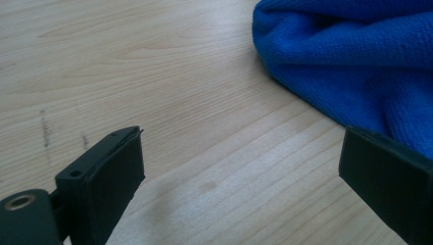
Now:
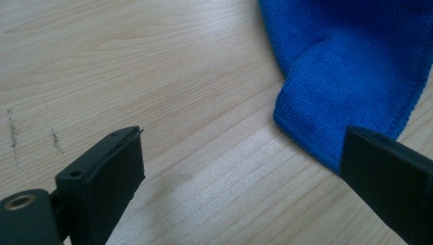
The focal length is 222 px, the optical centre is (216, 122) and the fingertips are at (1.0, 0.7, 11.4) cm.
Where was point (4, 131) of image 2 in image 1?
[37, 130]
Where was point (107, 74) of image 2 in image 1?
[135, 81]
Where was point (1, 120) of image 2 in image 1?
[34, 120]
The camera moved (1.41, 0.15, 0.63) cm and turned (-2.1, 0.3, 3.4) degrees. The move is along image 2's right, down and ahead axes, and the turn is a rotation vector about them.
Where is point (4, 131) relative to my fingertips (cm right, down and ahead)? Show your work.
Match in image 1: (37, 130)
Lens distortion: small
Without the rotation = (37, 130) rotated by (2.1, -0.3, -3.4) degrees = (36, 133)
Parallax in x = 36 - 4 = 32 px
Pixels from centre = 36 - 216 = -180 px
Depth = (focal length * move right - pixels from centre * move ahead) / parallax = (222 * 1.41 - (-180) * 0.63) / 32 = (313.02 - (-113.4)) / 32 = 426.42 / 32 = 13.3 cm
Right of the camera = (x - centre x) * depth / focal length = (4 - 216) * 13.3 / 222 = -12.7 cm
Down from the camera = (y - centre y) * depth / focal length = (131 - 122) * 13.3 / 222 = 0.5 cm
From the fingertips = (right, down, depth) - fingertips = (-12.7, 0.5, 13.3) - (1.0, 0.7, 11.4) = (-13.7, -0.2, 1.9) cm
If I closed now, would that point be between the fingertips? no
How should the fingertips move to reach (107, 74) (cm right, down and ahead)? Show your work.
Match in image 1: (135, 81)
Lens distortion: small
Without the rotation = (135, 81) rotated by (2.1, -0.3, -3.4) degrees = (131, 77)
Parallax in x = 131 - 107 = 24 px
Pixels from centre = 131 - 216 = -85 px
Depth = (focal length * move right - pixels from centre * move ahead) / parallax = (222 * 1.41 - (-85) * 0.63) / 24 = (313.02 - (-53.55)) / 24 = 366.57 / 24 = 15.3 cm
Right of the camera = (x - centre x) * depth / focal length = (107 - 216) * 15.3 / 222 = -7.5 cm
Down from the camera = (y - centre y) * depth / focal length = (74 - 122) * 15.3 / 222 = -3.3 cm
From the fingertips = (right, down, depth) - fingertips = (-7.5, -3.3, 15.3) - (1.0, 0.7, 11.4) = (-8.5, -4.0, 3.9) cm
If I closed now, would that point be between the fingertips? no
